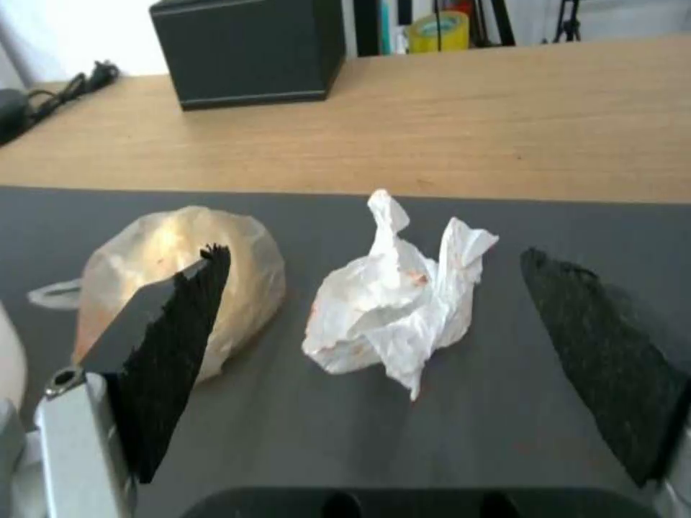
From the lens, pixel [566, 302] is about 4 in away.
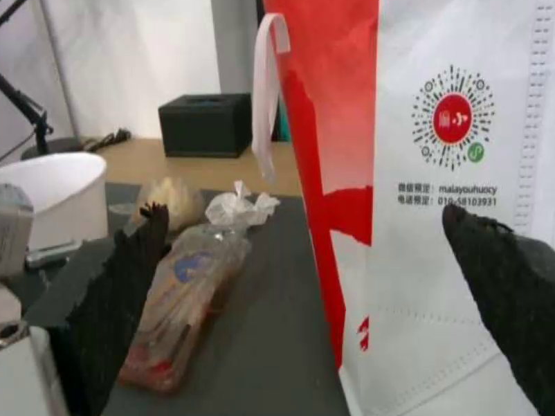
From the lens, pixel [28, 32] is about 39 in away.
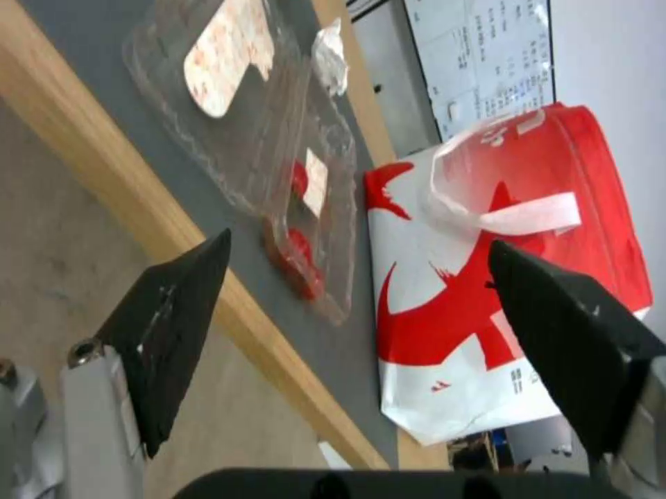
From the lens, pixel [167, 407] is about 3 in away.
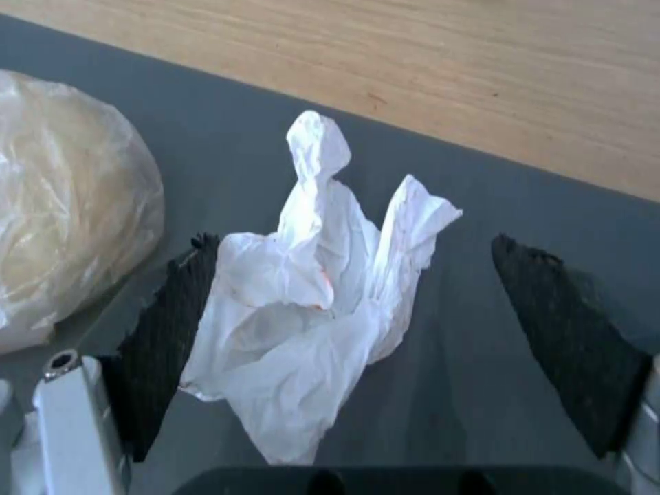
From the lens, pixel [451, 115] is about 8 in away.
